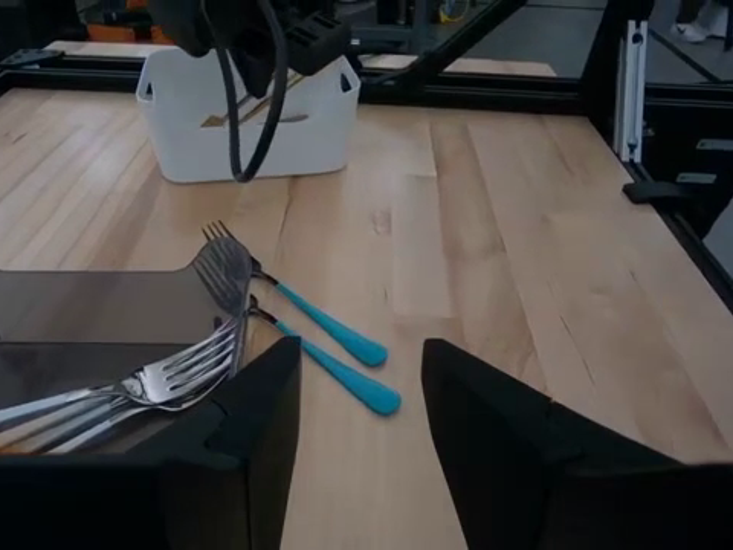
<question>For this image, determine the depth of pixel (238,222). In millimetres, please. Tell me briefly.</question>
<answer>The distance between the lens and pixel (238,222) is 411 millimetres.</answer>
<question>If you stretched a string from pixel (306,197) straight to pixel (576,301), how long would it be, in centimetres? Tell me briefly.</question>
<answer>The distance separating pixel (306,197) and pixel (576,301) is roughly 23.6 centimetres.</answer>
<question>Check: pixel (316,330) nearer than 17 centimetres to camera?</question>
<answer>No</answer>
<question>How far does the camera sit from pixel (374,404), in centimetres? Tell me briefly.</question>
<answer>Seen from the camera, pixel (374,404) lies at a depth of 28.5 centimetres.</answer>
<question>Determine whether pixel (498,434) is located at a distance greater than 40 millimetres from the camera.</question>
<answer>Yes</answer>
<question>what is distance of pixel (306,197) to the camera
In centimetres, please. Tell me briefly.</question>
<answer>In camera coordinates, pixel (306,197) has a depth of 44.5 centimetres.</answer>
